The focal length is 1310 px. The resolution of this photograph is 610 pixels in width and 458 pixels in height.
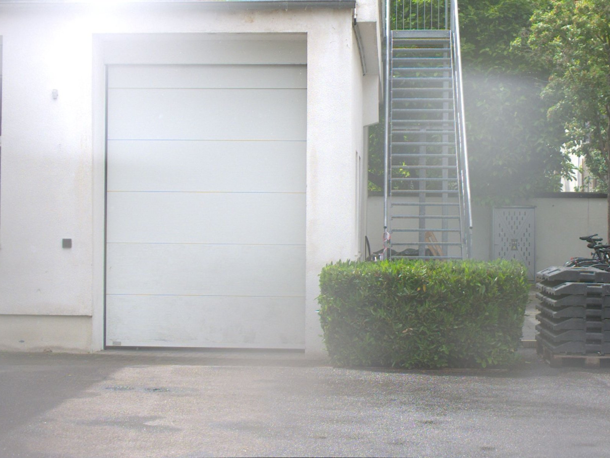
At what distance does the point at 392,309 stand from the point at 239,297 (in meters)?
3.22

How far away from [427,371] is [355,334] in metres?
0.78

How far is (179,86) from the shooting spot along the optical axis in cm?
1553

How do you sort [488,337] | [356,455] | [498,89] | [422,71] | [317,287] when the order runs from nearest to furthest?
[356,455], [488,337], [317,287], [422,71], [498,89]

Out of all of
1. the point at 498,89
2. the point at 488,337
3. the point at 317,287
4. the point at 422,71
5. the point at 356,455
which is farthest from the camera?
the point at 498,89

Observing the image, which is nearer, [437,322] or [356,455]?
[356,455]

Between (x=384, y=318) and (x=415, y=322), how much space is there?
31cm

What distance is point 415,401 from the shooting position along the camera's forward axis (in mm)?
10808

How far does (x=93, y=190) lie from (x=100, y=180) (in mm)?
137

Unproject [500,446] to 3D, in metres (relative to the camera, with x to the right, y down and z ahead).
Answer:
(1.28, 1.41, 8.56)

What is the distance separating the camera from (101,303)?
14894mm

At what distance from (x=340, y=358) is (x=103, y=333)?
11.1ft

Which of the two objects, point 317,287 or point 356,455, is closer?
point 356,455

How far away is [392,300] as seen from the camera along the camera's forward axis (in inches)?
499

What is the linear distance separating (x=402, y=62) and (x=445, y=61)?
749mm

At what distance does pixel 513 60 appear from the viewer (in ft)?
84.2

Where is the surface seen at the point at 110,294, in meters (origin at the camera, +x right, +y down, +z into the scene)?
(-2.29, 0.77, 15.33)

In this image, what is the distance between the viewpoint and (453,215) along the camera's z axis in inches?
911

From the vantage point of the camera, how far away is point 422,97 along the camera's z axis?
25357 mm

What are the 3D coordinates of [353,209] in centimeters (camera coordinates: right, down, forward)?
(54, -22, 1464)

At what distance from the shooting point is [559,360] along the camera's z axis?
13.4 m

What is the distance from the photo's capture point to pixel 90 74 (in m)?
14.9

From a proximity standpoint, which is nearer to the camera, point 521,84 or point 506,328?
point 506,328
